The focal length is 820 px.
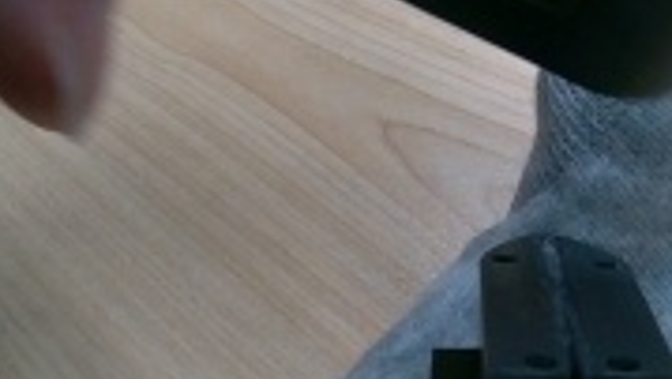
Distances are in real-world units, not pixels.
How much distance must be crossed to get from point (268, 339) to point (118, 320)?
3.1 cm

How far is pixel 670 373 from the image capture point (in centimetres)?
6.7

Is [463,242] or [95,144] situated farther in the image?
[95,144]

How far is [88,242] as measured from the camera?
17.5 cm

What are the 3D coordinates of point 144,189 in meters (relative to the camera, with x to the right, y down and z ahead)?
(-0.039, 0.001, 0.182)

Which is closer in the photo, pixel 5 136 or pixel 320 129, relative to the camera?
pixel 320 129

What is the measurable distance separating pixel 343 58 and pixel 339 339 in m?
0.080

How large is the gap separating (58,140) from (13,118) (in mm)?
18

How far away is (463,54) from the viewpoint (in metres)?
0.187

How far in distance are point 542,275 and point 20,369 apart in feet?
0.352

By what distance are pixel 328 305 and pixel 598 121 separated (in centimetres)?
7.0

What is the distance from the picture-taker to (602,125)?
3.56 inches

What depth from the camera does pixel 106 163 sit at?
0.191 meters

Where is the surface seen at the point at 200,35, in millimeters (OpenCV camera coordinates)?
(-32, -38, 218)

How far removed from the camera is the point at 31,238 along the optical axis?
0.180 meters

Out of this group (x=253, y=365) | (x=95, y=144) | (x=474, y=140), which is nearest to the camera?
(x=253, y=365)

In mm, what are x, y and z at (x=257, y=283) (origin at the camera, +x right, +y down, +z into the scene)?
(-14, 18, 155)

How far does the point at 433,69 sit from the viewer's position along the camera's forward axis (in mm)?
186

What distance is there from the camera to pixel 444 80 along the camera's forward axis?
0.183m

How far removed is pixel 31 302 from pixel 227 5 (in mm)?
95

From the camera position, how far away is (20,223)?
0.184m

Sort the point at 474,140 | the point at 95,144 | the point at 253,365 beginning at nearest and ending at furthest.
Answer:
the point at 253,365
the point at 474,140
the point at 95,144
